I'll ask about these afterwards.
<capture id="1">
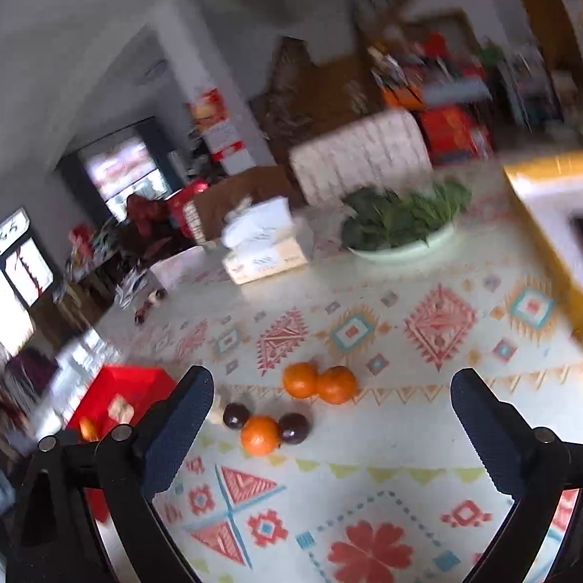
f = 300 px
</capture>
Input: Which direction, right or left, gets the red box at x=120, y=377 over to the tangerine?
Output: right
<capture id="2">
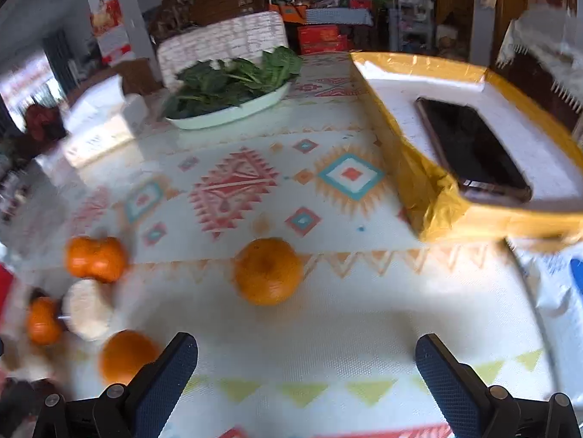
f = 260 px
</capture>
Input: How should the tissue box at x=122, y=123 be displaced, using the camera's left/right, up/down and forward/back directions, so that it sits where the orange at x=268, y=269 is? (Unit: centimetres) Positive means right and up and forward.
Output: (24.5, -19.7, -15.9)
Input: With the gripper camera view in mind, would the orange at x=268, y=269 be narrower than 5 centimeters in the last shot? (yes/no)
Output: Yes
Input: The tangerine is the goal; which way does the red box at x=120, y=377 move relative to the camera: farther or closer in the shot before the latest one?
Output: closer
